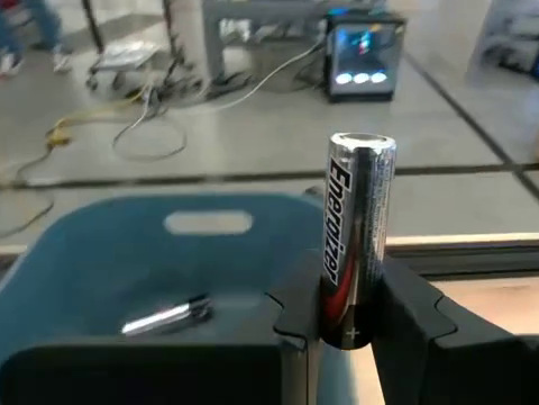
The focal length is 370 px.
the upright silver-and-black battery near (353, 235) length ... 0.048 m
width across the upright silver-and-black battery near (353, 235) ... 0.013 m
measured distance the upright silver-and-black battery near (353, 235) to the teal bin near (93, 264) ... 0.170 m
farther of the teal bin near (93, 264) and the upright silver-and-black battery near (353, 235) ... The teal bin
